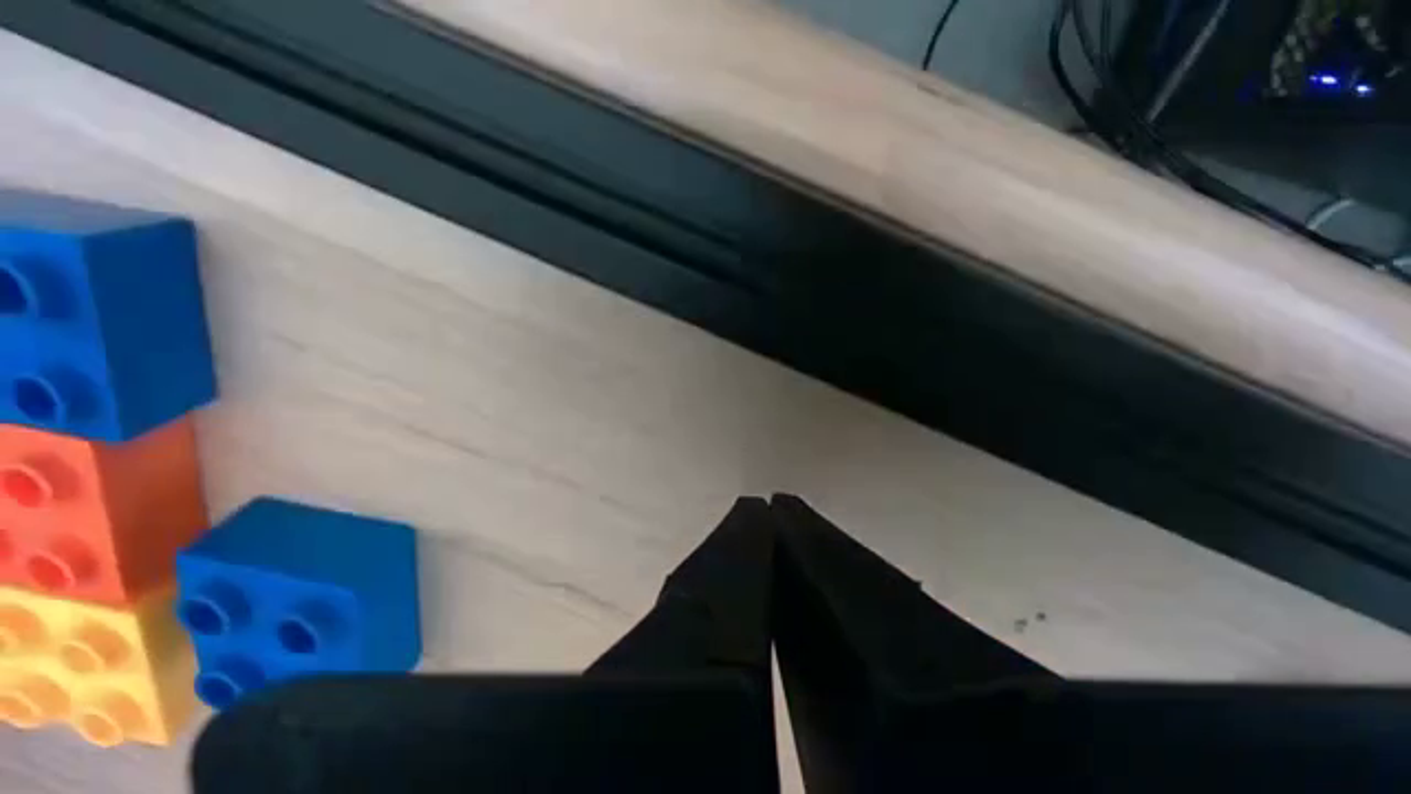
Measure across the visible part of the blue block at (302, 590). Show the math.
Real size ≈ 3.9 cm
Endpoints: (182, 615), (415, 567)
Apparent size = sqrt((415 - 182)^2 + (615 - 567)^2) = 238 px
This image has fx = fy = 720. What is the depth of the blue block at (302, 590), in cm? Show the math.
Depth = focal length * real size / apparent size = 720 * 3.9 / 238 = 11.8 cm
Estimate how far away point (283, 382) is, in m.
0.118
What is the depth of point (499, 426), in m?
0.116
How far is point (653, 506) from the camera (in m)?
0.118
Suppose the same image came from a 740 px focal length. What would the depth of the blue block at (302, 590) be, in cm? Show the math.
Depth = focal length * real size / apparent size = 740 * 3.9 / 238 = 12.1 cm
